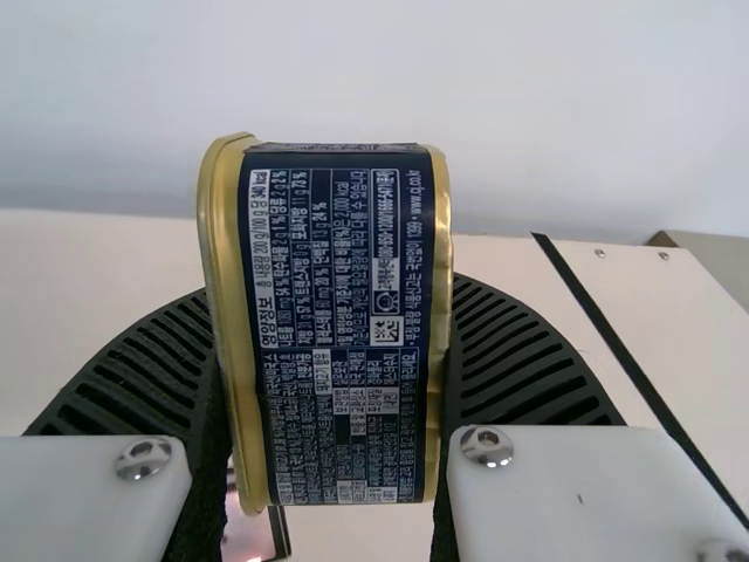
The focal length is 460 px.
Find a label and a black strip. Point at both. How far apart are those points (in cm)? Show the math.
Label: pixel (336, 221), depth ~ 8.6 cm
Black strip: pixel (657, 403), depth ~ 43.2 cm
Offset in the image plane ~ 30.8 cm
Depth offset = 43.2 - 8.6 = 34.6 cm
Distance = sqrt(offset in the image plane**2 + depth offset**2) = sqrt(30.8**2 + 34.6**2) = 46.3 cm
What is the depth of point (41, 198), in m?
0.350
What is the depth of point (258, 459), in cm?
10.1
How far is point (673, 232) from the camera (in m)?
0.720
